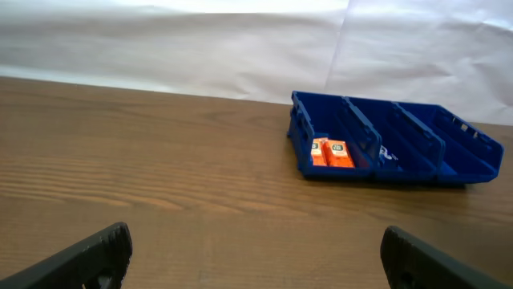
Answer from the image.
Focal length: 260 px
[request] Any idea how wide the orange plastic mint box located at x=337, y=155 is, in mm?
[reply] 38
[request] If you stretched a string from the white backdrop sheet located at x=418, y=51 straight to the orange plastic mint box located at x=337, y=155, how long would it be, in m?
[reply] 0.356
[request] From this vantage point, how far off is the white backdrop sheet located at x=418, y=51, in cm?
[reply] 56.1
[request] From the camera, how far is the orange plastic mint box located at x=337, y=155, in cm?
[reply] 40.0
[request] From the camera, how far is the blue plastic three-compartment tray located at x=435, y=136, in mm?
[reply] 381
